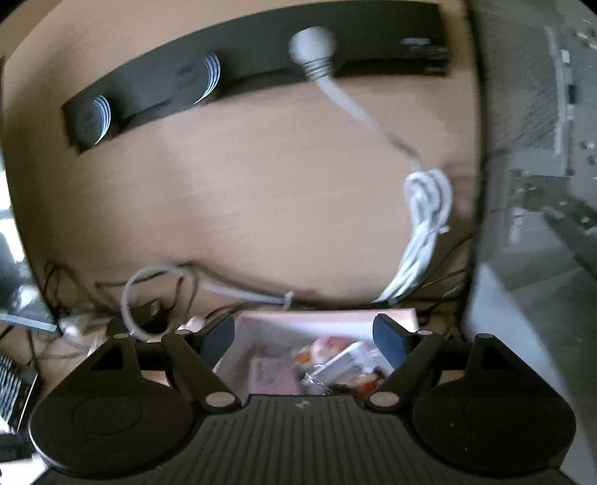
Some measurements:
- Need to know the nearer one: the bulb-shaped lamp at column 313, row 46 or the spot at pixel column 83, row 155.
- The bulb-shaped lamp at column 313, row 46.
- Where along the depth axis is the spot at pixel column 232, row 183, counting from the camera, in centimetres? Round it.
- 31 centimetres.
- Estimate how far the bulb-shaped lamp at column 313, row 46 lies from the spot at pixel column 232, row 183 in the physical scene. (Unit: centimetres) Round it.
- 18 centimetres.
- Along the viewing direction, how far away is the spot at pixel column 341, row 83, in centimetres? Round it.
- 24 centimetres.
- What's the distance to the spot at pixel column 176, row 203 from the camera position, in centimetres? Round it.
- 32 centimetres.
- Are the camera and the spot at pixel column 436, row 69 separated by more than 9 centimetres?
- Yes.
